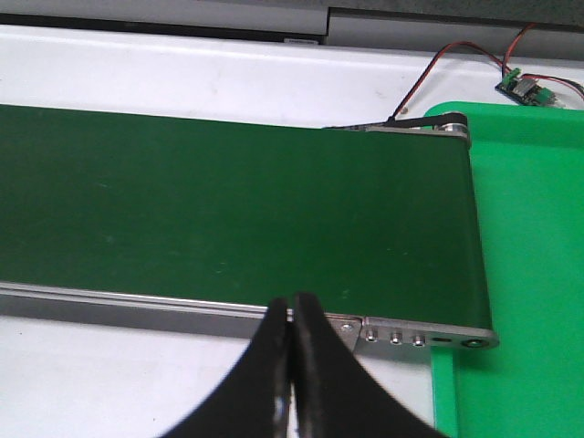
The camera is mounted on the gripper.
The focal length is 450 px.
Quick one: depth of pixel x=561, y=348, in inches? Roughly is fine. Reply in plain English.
Relative to the camera, pixel x=561, y=348 sits at a depth of 13 in.
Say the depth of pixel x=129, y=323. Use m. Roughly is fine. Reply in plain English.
The distance between the lens and pixel x=129, y=323 is 0.33 m.
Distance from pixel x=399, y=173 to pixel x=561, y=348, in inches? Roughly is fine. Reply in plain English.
The Euclidean distance from pixel x=561, y=348 to pixel x=399, y=173 measures 7 in.
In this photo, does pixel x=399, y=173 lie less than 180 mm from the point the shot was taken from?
No.
